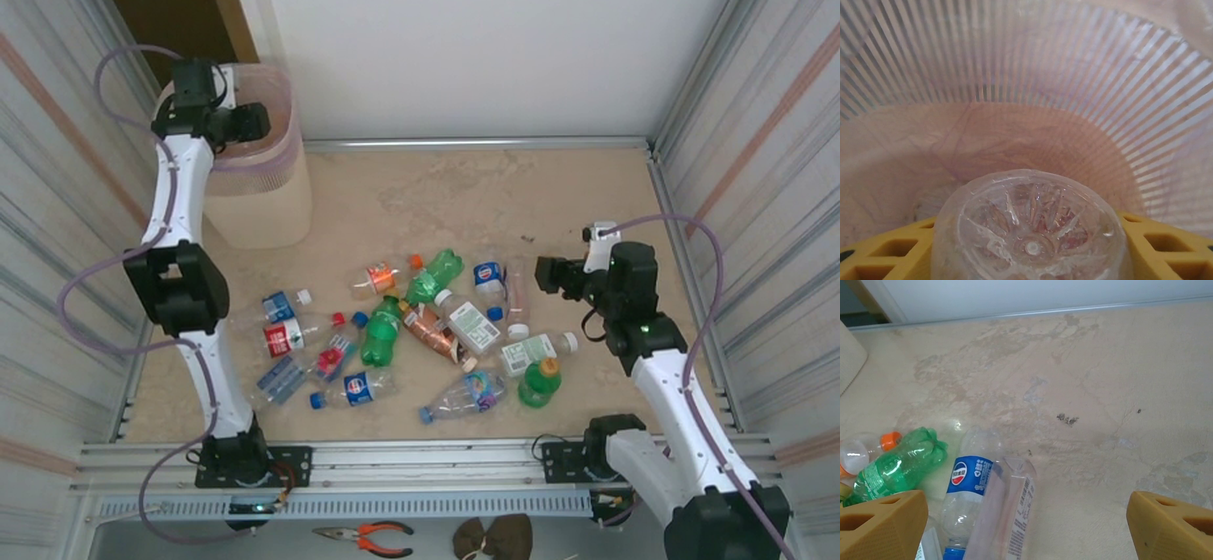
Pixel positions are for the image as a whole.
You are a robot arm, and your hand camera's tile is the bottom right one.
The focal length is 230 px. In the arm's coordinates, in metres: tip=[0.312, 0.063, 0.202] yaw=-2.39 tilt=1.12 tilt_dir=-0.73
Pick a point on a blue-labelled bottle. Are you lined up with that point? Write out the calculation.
Blue-labelled bottle: at (964, 484)
Going straight down, the gripper lands at: (1062, 554)
Gap right in the picture ≈ -0.096 m
Gap up in the picture ≈ 0.063 m
Picture right, in the arm's axes = (cos(yaw), sin(yaw)) = (cos(-2.39), sin(-2.39)) = (-0.731, -0.683)
Picture up, in the arm's axes = (-sin(yaw), cos(yaw)) = (0.683, -0.731)
Move = gap right × picture right + gap up × picture up = -0.096 × (-0.731, -0.683) + 0.063 × (0.683, -0.731) = (0.113, 0.020) m
Goal = tip + move = (0.312, 0.063) + (0.113, 0.020) = (0.425, 0.083) m
Length of the move = √(0.113² + 0.020²) = 0.115 m
Lined up (within 0.02 m)? 0.115 ≥ 0.02, so no
